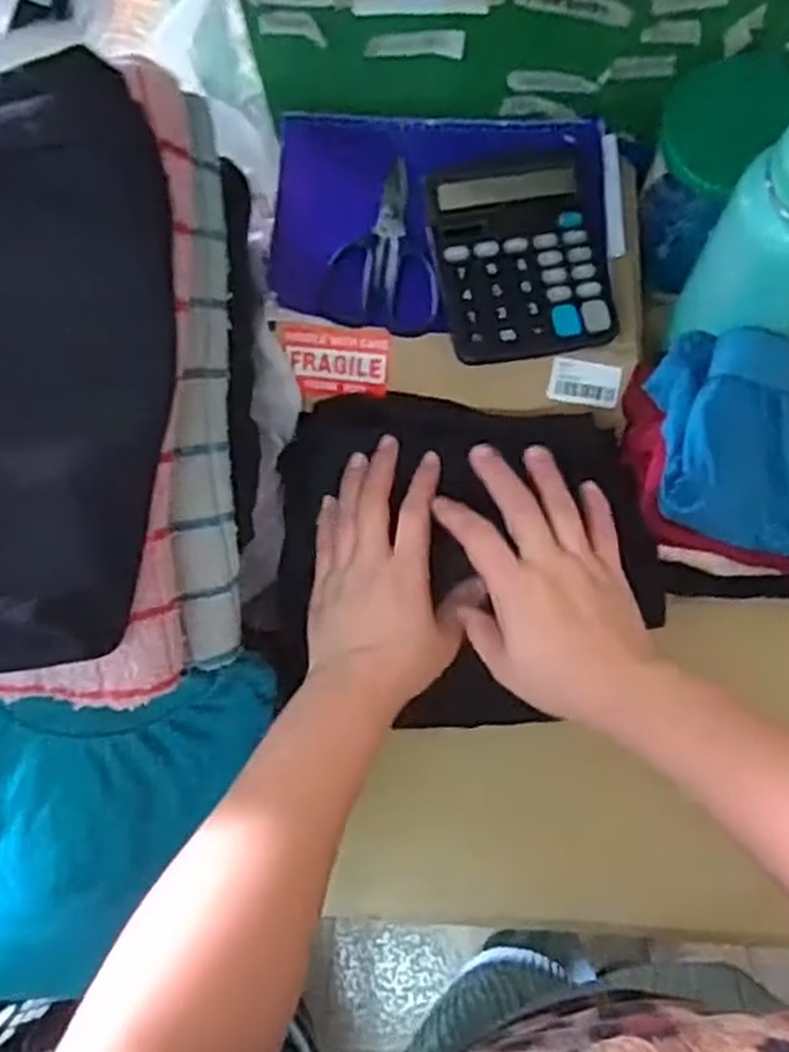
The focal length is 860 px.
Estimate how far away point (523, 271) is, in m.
0.598
